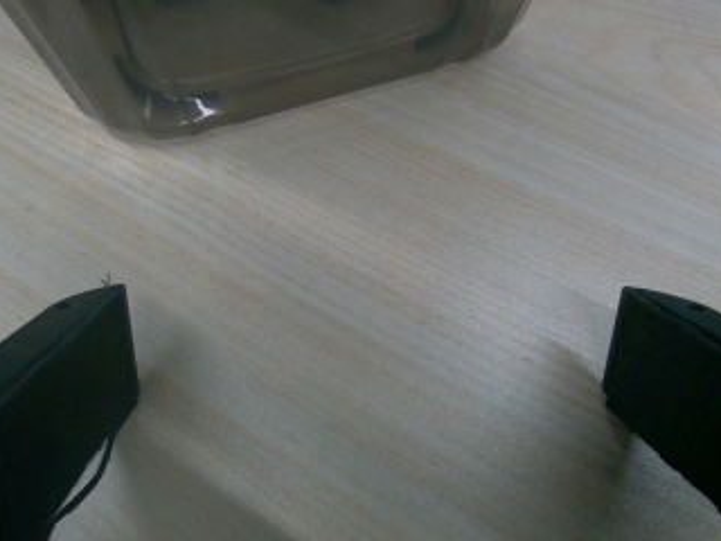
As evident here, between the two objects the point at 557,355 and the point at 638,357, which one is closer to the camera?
the point at 638,357

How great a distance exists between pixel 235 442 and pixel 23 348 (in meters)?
0.044

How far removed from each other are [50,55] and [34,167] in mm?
33

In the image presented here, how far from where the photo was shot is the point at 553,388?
10.0cm

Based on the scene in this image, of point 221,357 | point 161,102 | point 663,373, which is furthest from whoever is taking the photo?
point 161,102

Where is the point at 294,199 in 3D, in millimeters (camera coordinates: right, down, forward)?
(-16, -17, 117)

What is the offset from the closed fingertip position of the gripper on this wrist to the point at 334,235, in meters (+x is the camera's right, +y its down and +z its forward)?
(-0.007, -0.014, 0.000)

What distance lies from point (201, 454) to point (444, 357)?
0.168 feet

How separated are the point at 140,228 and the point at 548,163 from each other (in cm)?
10.1

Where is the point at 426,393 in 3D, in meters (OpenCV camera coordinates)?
(0.013, 0.024, 0.098)

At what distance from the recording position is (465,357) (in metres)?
0.102

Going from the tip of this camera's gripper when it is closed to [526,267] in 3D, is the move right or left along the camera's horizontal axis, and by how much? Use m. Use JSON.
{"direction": "right", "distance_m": 0.036}

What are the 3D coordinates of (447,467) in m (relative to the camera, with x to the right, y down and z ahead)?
(0.016, 0.037, 0.092)

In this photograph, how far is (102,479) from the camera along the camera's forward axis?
8.7cm

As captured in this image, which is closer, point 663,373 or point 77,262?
point 663,373

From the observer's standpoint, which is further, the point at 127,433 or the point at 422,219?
the point at 422,219

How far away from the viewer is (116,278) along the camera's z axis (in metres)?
0.104

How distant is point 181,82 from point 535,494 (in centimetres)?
12.5

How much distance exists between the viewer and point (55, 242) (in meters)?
0.107

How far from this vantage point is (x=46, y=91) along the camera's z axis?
0.128 m

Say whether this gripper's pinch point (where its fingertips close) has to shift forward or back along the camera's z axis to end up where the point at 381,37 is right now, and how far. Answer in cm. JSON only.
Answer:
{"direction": "forward", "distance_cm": 2.8}

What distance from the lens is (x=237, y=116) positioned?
0.126 m

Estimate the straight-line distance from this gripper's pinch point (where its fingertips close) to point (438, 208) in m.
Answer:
0.028

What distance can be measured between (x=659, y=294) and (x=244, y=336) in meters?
0.075

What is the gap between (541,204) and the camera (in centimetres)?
12.0

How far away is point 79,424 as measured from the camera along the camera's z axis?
0.211 feet

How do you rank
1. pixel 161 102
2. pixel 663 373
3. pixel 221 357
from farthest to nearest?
1. pixel 161 102
2. pixel 221 357
3. pixel 663 373
